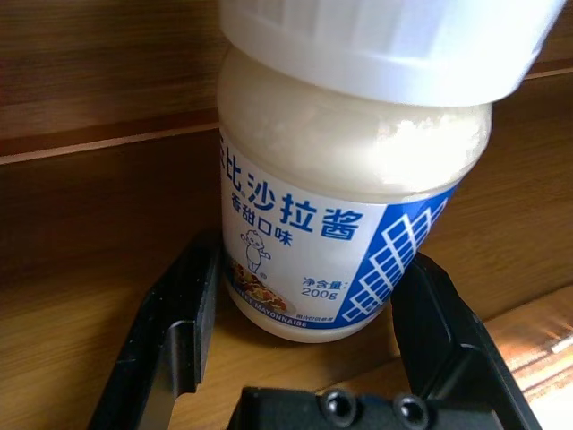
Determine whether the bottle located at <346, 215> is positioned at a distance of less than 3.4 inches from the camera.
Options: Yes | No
Yes
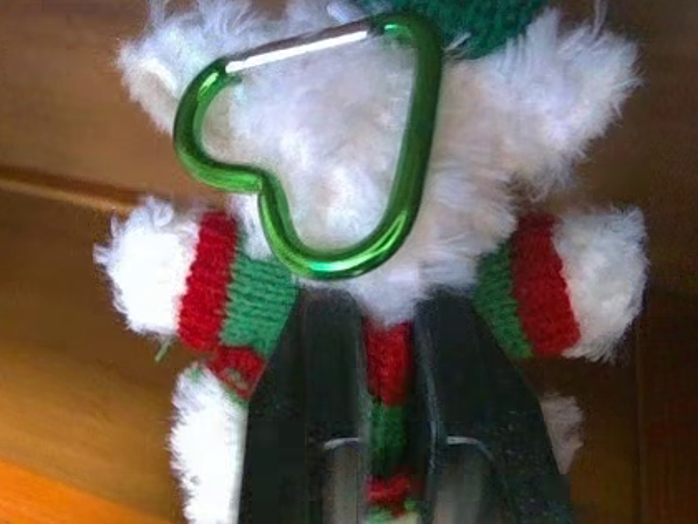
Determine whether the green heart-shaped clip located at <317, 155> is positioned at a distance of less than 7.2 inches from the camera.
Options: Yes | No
Yes
